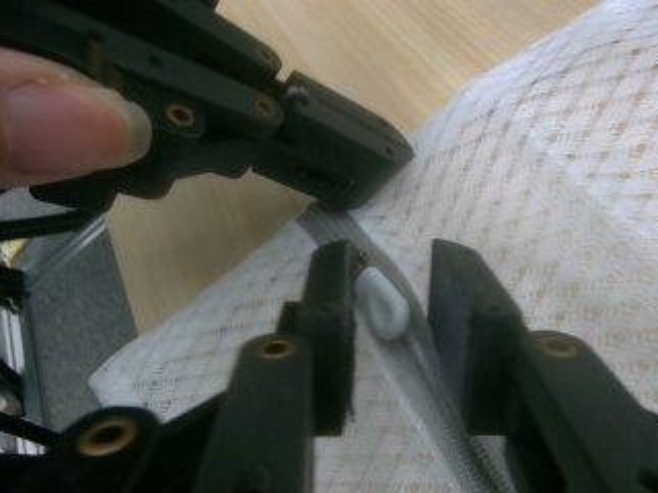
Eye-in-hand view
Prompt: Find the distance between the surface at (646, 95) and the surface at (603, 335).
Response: 6.5 cm

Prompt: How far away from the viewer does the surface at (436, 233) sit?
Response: 12.7 cm

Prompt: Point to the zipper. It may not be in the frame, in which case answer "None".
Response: (385, 305)

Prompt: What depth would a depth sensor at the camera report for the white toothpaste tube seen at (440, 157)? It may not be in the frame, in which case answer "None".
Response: None

